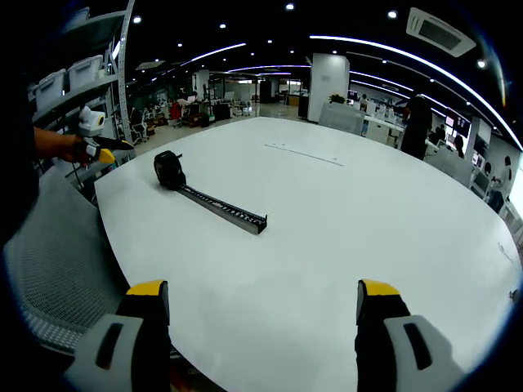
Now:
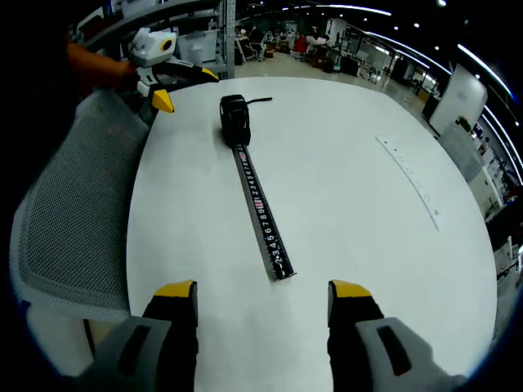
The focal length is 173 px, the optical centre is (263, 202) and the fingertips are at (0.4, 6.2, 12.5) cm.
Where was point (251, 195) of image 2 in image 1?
[212, 206]
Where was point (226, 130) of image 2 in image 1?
[167, 178]
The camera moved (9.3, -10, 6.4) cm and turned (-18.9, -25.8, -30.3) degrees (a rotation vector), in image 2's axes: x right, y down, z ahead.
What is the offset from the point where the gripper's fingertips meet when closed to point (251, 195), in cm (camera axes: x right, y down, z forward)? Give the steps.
In image 1: (212, 206)
Lens distortion: small
Without the rotation = (212, 206) rotated by (18.9, 25.8, 30.3) degrees = (309, 143)
Shift in x = 309 - 251 = 58 px
Pixels from centre = 309 - 263 = 46 px
Depth = (focal length * move right - pixels from centre * move ahead) / shift = (173 * 9.3 - 46 * 6.4) / 58 = (1608.9 - 294.4) / 58 = 1314.5 / 58 = 22.7 cm
Right of the camera = (x - centre x) * depth / focal length = (251 - 263) * 22.7 / 173 = -1.6 cm
Down from the camera = (y - centre y) * depth / focal length = (195 - 202) * 22.7 / 173 = -0.9 cm
From the fingertips = (right, down, depth) - fingertips = (-1.6, -0.9, 22.7) - (0.4, 6.2, 12.5) = (-2.0, -7.1, 10.2) cm
Between the fingers? no
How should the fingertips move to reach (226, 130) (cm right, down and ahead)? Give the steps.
In image 1: (167, 178)
Lens distortion: too large to triangulate
Depth: about 28.1 cm
Right of the camera: about -6.5 cm
Down from the camera: about -12.7 cm
From the fingertips = (right, down, depth) - fingertips = (-6.5, -12.7, 28.1) - (0.4, 6.2, 12.5) = (-6.9, -18.9, 15.6) cm
Between the fingers? no
